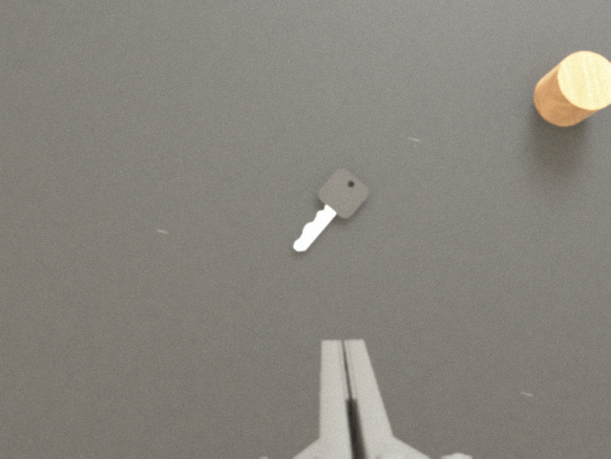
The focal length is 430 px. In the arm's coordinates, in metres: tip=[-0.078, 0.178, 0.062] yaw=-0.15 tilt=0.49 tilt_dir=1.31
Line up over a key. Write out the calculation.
Key: at (334, 204)
Spot straight below the gripper: (320, 340)
Gap right in the image ~ 0.011 m
Gap up in the image ~ 0.077 m
Image right, in the arm's axes = (cos(yaw), sin(yaw)) = (cos(-0.15), sin(-0.15)) = (0.989, -0.149)
Image up, in the arm's axes = (-sin(yaw), cos(yaw)) = (0.149, 0.989)
Move = gap right * image right + gap up * image up = 0.011 * (0.989, -0.149) + 0.077 * (0.149, 0.989) = (0.022, 0.075) m
Goal = tip + move = (-0.078, 0.178) + (0.022, 0.075) = (-0.056, 0.253) m
Length of the move = sqrt(0.022**2 + 0.075**2) = 0.078 m
Already lined up (within 0.02 m)? 0.078 >= 0.02, so no
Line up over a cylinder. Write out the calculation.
Cylinder: at (574, 89)
Spot straight below the gripper: (320, 340)
Gap right in the image ~ 0.149 m
Gap up in the image ~ 0.138 m
Image right, in the arm's axes = (cos(yaw), sin(yaw)) = (cos(-0.15), sin(-0.15)) = (0.989, -0.149)
Image up, in the arm's axes = (-sin(yaw), cos(yaw)) = (0.149, 0.989)
Move = gap right * image right + gap up * image up = 0.149 * (0.989, -0.149) + 0.138 * (0.149, 0.989) = (0.168, 0.114) m
Goal = tip + move = (-0.078, 0.178) + (0.168, 0.114) = (0.090, 0.292) m
Length of the move = sqrt(0.168**2 + 0.114**2) = 0.203 m
Already lined up (within 0.02 m)? 0.203 >= 0.02, so no
